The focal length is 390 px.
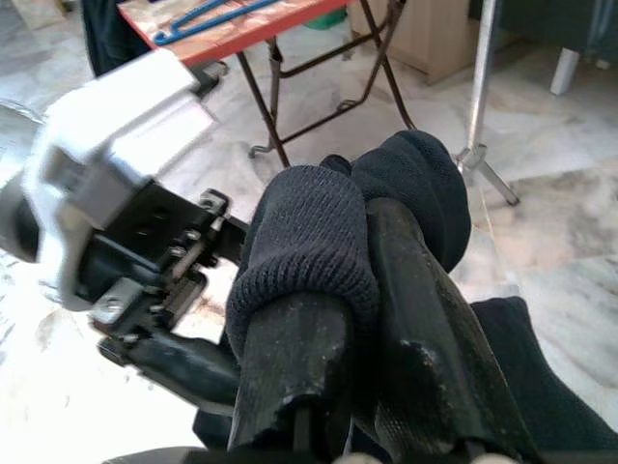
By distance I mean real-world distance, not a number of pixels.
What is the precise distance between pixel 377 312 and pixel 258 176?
1304 mm

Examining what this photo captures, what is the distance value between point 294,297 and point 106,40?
0.89 m

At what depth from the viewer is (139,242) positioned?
14.7 cm

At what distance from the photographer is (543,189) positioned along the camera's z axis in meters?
1.05

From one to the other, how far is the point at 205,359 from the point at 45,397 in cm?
117.3

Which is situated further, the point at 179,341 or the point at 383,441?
the point at 179,341

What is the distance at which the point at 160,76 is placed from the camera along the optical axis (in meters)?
0.10

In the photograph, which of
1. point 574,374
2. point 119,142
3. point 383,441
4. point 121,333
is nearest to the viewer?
point 383,441

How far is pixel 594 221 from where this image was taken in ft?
3.16

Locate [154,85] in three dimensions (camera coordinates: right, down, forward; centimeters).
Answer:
(-4.0, -3.6, 9.9)

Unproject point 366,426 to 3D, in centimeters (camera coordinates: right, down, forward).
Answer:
(1.0, 3.5, 6.8)

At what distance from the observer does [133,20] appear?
64.7 centimetres

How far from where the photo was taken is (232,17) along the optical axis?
55.1cm

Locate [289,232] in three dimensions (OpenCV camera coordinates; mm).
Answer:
(-3, 1, 64)

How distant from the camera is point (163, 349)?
138mm

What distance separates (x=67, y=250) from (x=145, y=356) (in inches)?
1.76

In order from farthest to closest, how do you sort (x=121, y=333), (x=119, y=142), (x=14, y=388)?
1. (x=14, y=388)
2. (x=121, y=333)
3. (x=119, y=142)

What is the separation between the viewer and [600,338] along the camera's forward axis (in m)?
0.81

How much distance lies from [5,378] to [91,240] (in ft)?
4.23

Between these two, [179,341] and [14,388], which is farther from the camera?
[14,388]

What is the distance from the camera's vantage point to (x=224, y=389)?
129 millimetres

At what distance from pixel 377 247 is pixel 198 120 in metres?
0.06

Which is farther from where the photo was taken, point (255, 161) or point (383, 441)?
point (255, 161)
